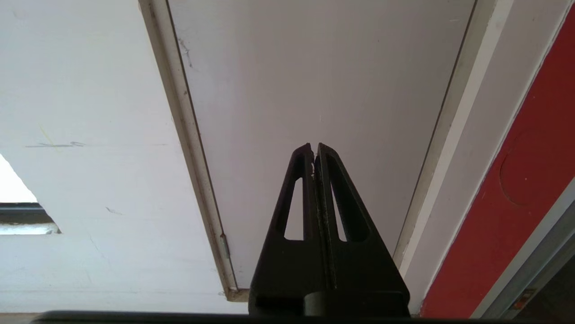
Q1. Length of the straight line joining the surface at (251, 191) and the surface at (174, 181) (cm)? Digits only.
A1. 18.9

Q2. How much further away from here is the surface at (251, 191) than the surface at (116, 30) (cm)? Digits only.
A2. 26.3

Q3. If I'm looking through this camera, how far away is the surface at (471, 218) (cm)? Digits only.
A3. 70.4

